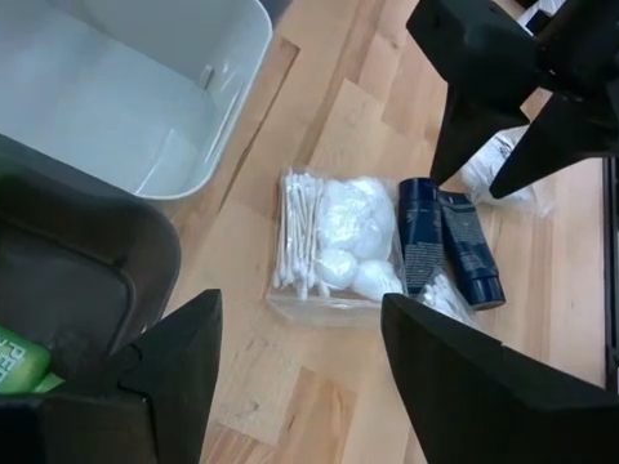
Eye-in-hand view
(1) Turning the picture 90 degrees anticlockwise into portrait, which half would hold the dark bin at pixel 68,277, the bottom or top?
Solution: bottom
(2) If you stood behind the camera looking the way it points, which hand would be on the side of the dark bin at pixel 68,277: left or right?
Solution: left
